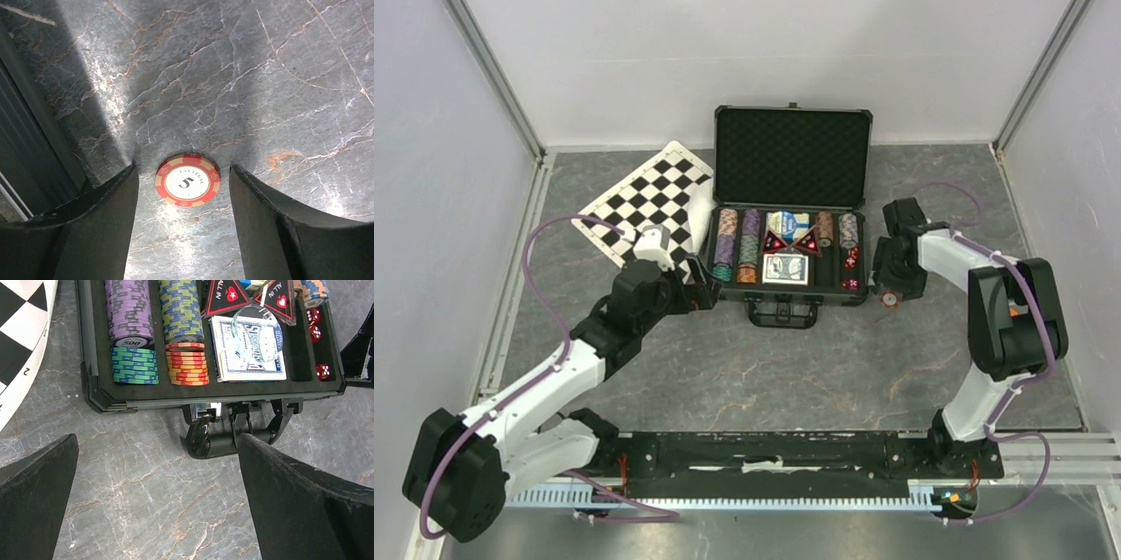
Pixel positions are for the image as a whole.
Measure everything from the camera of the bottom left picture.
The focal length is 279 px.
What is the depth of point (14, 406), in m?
0.233
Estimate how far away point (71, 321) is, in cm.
27.1
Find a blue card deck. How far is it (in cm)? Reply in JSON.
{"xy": [247, 348], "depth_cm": 27.9}
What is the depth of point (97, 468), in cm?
25.8
